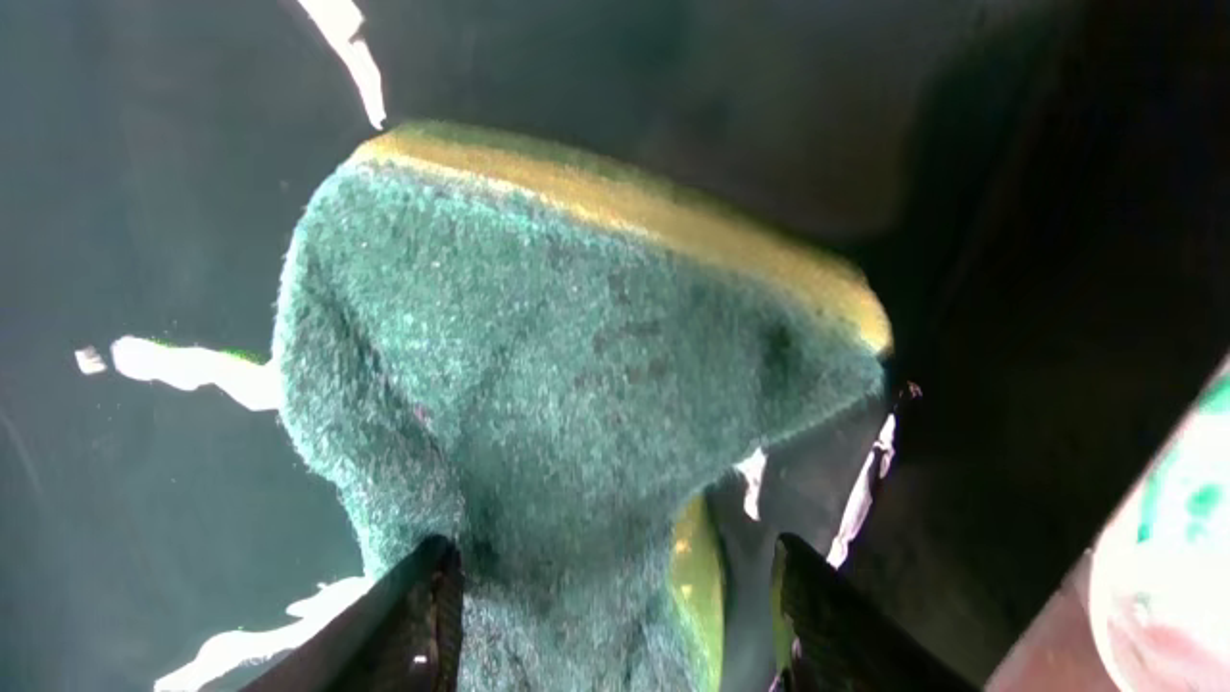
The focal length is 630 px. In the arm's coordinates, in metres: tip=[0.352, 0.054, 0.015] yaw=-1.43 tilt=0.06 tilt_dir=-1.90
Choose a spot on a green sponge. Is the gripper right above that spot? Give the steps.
Green sponge: pixel (558, 335)
Spot straight below the gripper: (608, 532)
Error right in the picture: about -0.007 m
Error up in the picture: about 0.035 m
Picture right, in the arm's axes = (cos(yaw), sin(yaw)) = (cos(-1.43), sin(-1.43)) = (0.140, -0.990)
Picture up, in the arm's axes = (-sin(yaw), cos(yaw)) = (0.990, 0.140)
Move = error right * picture right + error up * picture up = -0.007 * (0.140, -0.990) + 0.035 * (0.990, 0.140) = (0.034, 0.012) m
New position = tip + move = (0.352, 0.054) + (0.034, 0.012) = (0.386, 0.066) m
Length of the move = sqrt(0.034^2 + 0.012^2) = 0.036 m
Lined up (within 0.02 m)? 0.036 >= 0.02, so no
